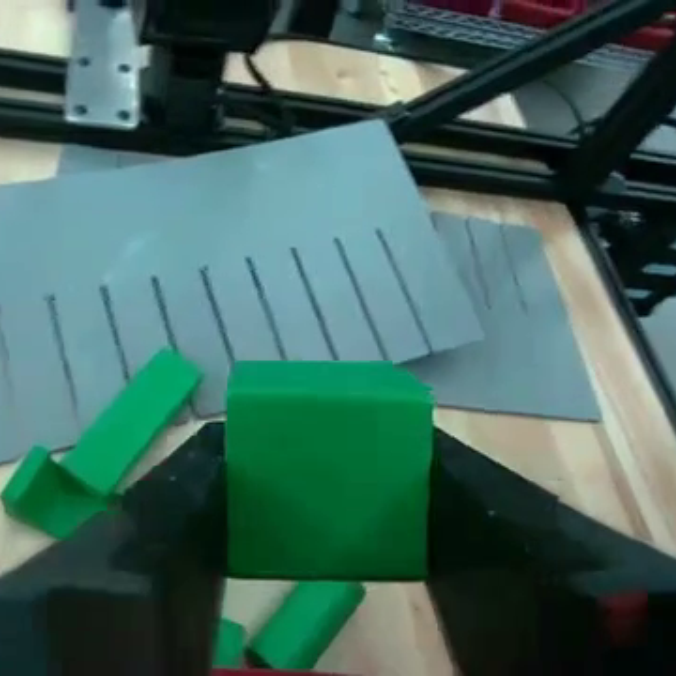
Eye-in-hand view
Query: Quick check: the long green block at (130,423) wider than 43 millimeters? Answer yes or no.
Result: no
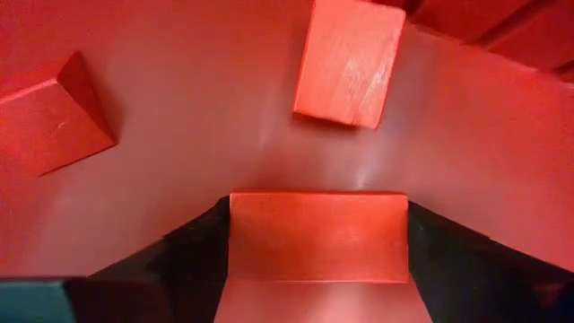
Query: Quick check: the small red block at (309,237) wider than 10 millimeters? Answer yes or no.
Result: yes
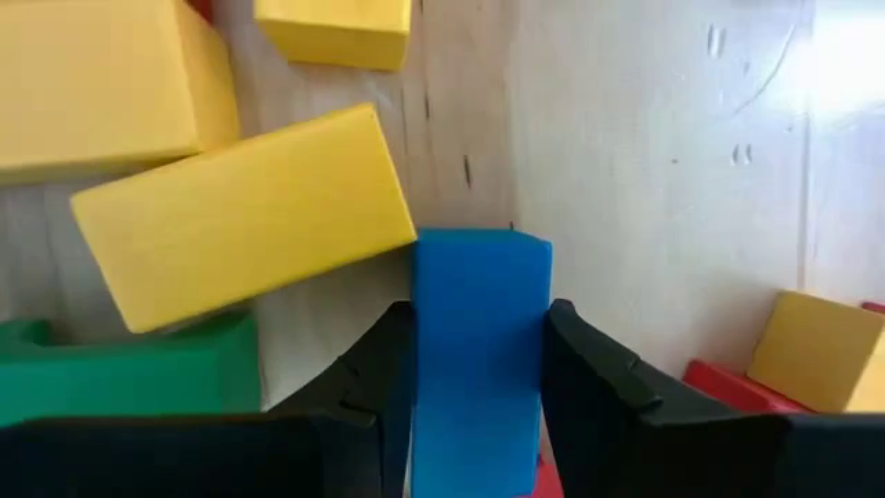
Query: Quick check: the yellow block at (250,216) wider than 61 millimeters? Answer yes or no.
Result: no
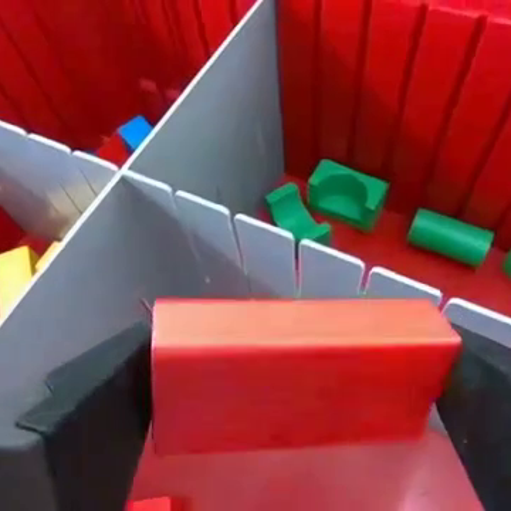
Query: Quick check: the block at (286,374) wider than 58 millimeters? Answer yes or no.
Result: no
